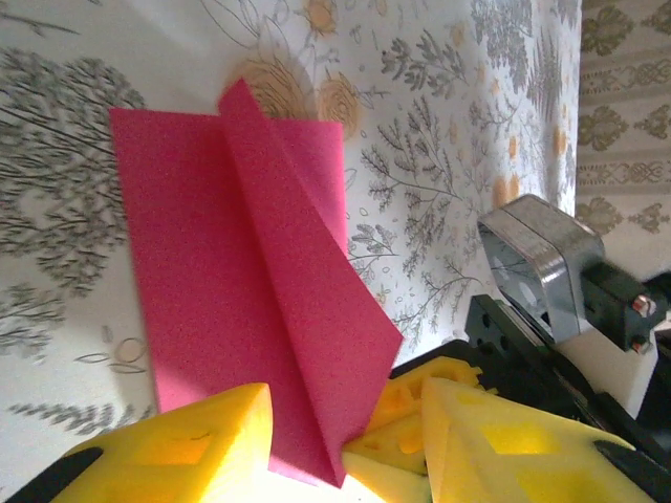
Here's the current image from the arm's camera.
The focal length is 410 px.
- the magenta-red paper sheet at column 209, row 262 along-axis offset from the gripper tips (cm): 5
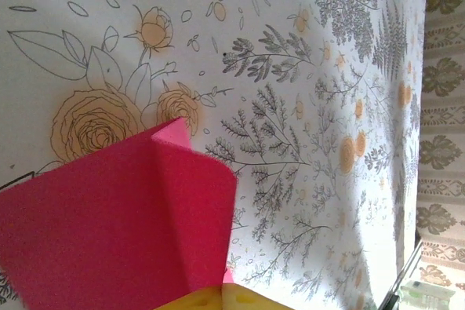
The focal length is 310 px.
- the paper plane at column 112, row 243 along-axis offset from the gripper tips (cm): 3
